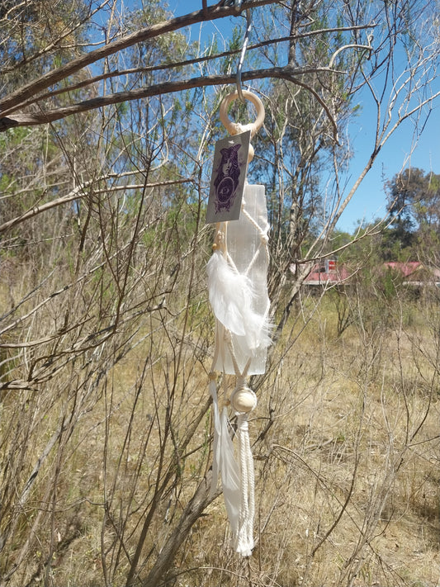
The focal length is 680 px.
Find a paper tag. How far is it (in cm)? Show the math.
Position in the image: (228, 178)
Edge pixels: (220, 221), (237, 134)
Size in the image = sqrt((237 - 220)**2 + (221 - 134)**2) = 89 px
True size ~ 9.1 cm
Depth = focal length * true size / size in the image = 680 * 9.1 / 89 = 69.5 cm
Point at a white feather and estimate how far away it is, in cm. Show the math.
Position in the image: (235, 302)
Edge pixels: (210, 257), (260, 347)
Size in the image = sqrt((260 - 210)**2 + (347 - 257)**2) = 103 px
True size ~ 10.6 cm
Depth = focal length * true size / size in the image = 680 * 10.6 / 103 = 70.0 cm
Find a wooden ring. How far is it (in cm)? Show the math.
Position in the image: (237, 125)
Edge pixels: (220, 112), (264, 115)
Size in the image = sqrt((264 - 220)**2 + (115 - 112)**2) = 44 px
True size ~ 4.7 cm
Depth = focal length * true size / size in the image = 680 * 4.7 / 44 = 72.6 cm
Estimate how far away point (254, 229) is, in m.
0.73
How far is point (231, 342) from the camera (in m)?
0.72
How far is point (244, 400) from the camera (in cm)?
69.6
